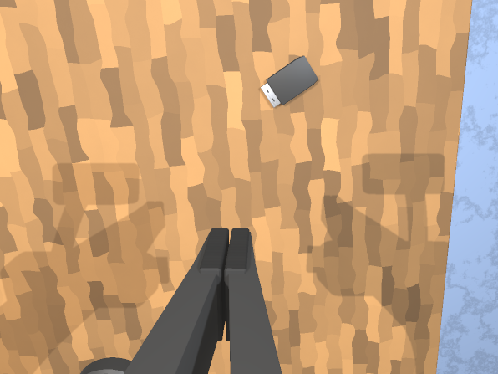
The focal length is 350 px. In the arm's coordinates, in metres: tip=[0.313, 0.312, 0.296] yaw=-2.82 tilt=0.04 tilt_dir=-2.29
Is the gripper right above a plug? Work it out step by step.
Plug: at (289, 81)
Where the gripper would land: (242, 135)
Offset right in the image ≈ 0.043 m
Offset up in the image ≈ 0.053 m
Image right, in the arm's axes = (cos(yaw), sin(yaw)) = (cos(-2.82), sin(-2.82)) = (-0.949, -0.316)
Image up, in the arm's axes = (-sin(yaw), cos(yaw)) = (0.316, -0.949)
Move = offset right × image right + offset up × image up = 0.043 × (-0.949, -0.316) + 0.053 × (0.316, -0.949) = (-0.024, -0.064) m
Target = tip + move = (0.313, 0.312) + (-0.024, -0.064) = (0.289, 0.248) m
Length of the move = √((-0.024)² + (-0.064)²) = 0.068 m
Lined up (within 0.02 m)? 0.068 ≥ 0.02, so no
